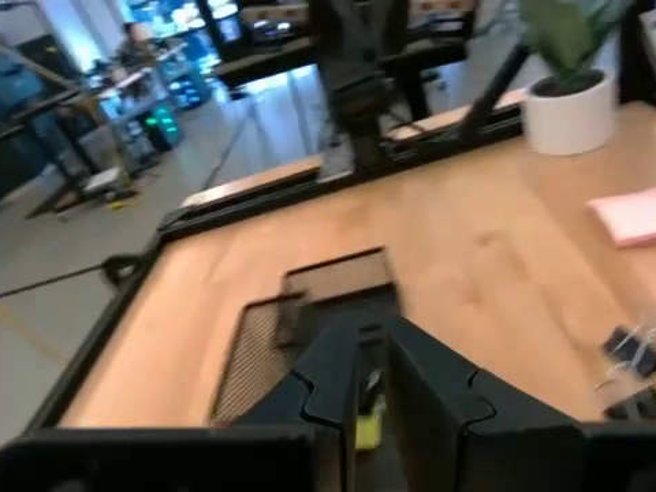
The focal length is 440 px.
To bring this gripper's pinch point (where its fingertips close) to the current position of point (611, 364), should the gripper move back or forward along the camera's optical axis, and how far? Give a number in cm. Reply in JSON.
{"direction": "forward", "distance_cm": 18.8}

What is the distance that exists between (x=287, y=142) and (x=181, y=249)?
110.47 inches

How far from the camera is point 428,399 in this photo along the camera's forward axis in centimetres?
7.0

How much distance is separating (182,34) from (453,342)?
5218 mm

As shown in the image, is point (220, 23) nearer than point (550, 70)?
No

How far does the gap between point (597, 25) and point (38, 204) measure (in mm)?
5258

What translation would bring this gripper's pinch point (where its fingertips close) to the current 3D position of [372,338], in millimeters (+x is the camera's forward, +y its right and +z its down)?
(255, 27, 56)

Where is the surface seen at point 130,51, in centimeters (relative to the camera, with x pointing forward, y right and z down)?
(447.7, -201.6, -198.5)

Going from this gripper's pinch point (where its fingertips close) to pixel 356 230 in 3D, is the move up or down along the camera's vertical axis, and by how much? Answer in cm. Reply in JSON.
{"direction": "up", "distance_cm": 4.0}

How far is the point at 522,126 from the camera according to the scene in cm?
59.9

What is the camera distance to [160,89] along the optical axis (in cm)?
457.1

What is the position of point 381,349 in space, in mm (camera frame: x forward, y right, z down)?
(355, 43, 83)

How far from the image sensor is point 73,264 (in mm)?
2991

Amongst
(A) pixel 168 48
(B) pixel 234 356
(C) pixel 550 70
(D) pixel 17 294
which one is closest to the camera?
(B) pixel 234 356

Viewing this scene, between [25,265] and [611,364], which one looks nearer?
[611,364]

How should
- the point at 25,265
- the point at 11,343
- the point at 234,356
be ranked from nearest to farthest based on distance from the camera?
1. the point at 234,356
2. the point at 11,343
3. the point at 25,265

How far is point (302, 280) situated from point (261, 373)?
147mm

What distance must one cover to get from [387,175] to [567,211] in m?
0.263

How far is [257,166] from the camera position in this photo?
3219 millimetres

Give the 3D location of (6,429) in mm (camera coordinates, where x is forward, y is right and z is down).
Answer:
(1774, -1321, 754)

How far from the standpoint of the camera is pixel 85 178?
3954mm

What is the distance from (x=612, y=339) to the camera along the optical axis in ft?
1.006

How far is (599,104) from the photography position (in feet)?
1.622

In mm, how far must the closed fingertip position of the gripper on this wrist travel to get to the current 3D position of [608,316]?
299

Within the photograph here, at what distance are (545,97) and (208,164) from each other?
351.3 centimetres

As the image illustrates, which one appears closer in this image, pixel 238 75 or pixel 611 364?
pixel 611 364

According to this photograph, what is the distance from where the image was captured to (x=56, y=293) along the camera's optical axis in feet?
8.846
